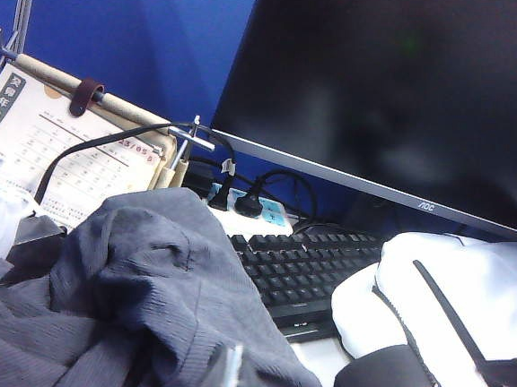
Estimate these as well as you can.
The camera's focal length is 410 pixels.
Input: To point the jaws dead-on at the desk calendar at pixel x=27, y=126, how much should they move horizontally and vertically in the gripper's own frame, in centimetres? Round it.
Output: Left: 23 cm, down: 6 cm
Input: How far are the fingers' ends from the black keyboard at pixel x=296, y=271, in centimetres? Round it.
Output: 38 cm
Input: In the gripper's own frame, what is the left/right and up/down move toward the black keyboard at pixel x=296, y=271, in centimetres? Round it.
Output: Right: 3 cm, down: 23 cm
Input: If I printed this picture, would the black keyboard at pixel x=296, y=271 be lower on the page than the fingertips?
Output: No
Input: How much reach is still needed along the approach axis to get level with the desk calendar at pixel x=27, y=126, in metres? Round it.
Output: 0.30 m
